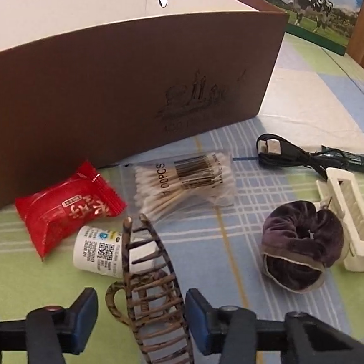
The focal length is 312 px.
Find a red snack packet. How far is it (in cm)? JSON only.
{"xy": [70, 206], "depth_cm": 19.9}
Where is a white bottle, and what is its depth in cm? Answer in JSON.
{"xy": [97, 255], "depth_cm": 18.0}
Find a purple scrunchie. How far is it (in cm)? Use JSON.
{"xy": [299, 252], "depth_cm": 16.2}
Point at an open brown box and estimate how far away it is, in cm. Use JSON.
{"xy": [66, 112], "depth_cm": 18.6}
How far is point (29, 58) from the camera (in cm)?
14.3
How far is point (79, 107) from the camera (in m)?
0.188
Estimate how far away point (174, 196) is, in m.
0.214
